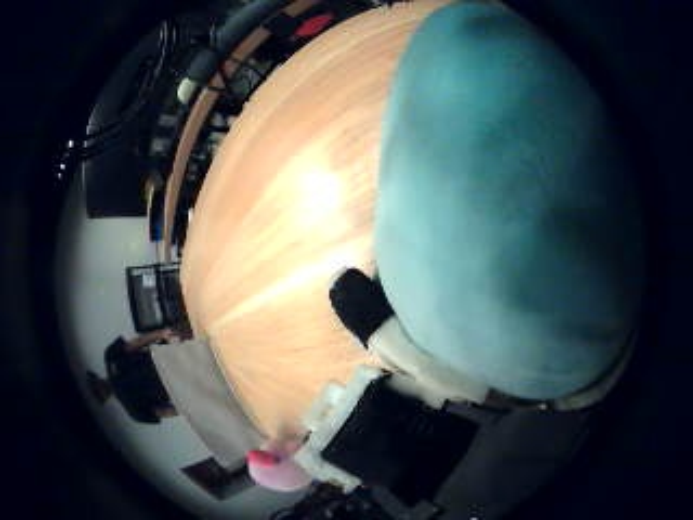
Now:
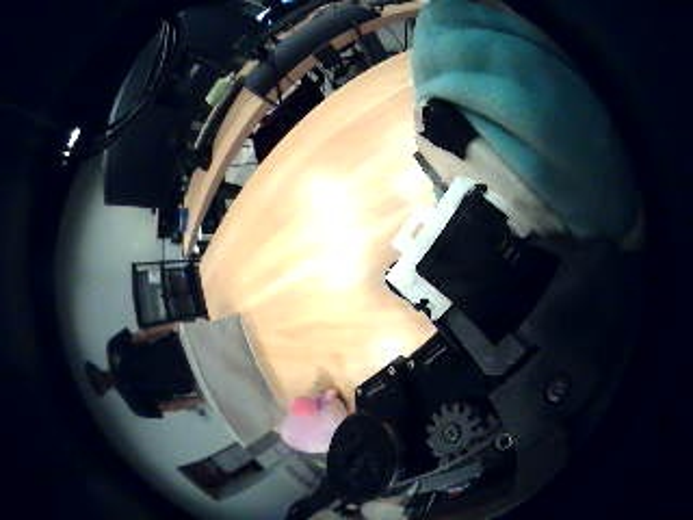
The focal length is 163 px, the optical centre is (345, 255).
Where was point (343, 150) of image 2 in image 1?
[281, 133]
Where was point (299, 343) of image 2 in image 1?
[258, 385]
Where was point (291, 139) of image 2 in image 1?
[236, 131]
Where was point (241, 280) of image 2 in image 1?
[204, 301]
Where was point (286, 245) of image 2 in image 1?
[228, 273]
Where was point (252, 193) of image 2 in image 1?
[209, 203]
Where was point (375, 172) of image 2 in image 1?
[320, 161]
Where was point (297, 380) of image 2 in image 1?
[264, 416]
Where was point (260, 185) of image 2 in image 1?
[210, 191]
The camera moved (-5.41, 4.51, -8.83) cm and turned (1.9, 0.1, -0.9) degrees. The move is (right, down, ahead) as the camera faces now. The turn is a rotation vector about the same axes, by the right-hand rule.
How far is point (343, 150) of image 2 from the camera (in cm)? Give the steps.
Match in image 1: (281, 133)
Lens distortion: too large to triangulate
Estimated depth ≈ 21.2 cm
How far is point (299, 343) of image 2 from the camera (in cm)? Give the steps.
Match in image 1: (258, 385)
Lens distortion: too large to triangulate
Estimated depth ≈ 26.9 cm
